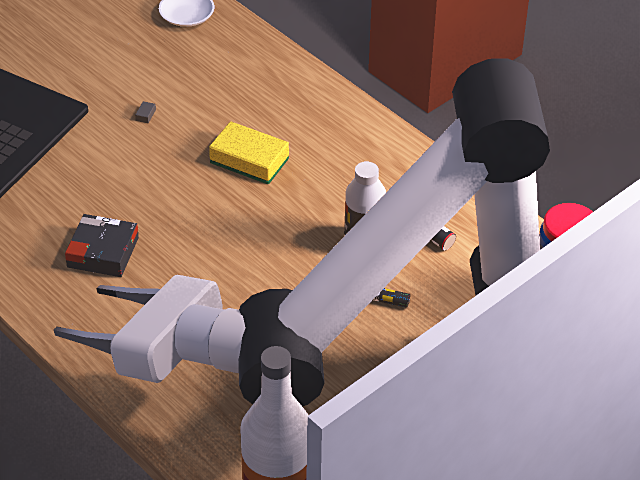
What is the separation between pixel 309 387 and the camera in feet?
5.837

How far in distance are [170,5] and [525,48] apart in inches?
53.99

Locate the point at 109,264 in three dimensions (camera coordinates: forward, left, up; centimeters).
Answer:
(212.8, 27.1, -3.2)

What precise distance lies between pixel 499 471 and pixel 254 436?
324 mm

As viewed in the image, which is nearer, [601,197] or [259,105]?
[259,105]

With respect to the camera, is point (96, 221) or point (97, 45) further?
point (97, 45)

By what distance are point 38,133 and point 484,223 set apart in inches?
29.70

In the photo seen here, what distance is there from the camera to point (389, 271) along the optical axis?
1.766 m

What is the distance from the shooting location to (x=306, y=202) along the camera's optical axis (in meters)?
2.242

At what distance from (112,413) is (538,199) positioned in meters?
1.577

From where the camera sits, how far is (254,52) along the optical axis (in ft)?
8.079

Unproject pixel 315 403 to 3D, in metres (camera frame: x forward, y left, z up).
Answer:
(2.001, 0.005, -0.198)

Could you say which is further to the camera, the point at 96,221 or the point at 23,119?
the point at 23,119

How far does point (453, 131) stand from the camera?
1.750 m

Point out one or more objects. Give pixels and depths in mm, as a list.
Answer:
- bottle (275,425): 1700 mm
- bowl (186,11): 2522 mm

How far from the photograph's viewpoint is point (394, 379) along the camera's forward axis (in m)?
1.564

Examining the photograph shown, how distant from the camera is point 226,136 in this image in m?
2.285

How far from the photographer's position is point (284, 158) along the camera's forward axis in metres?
2.284
